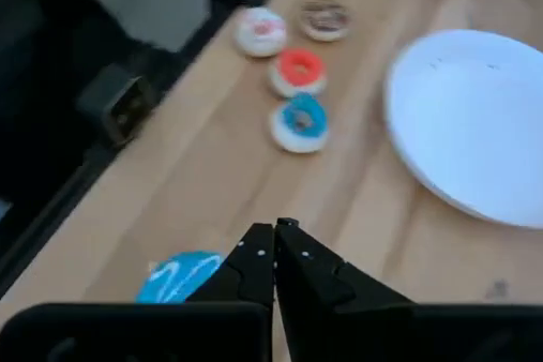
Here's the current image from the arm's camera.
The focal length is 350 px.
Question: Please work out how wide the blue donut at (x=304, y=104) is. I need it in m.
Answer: 0.039 m

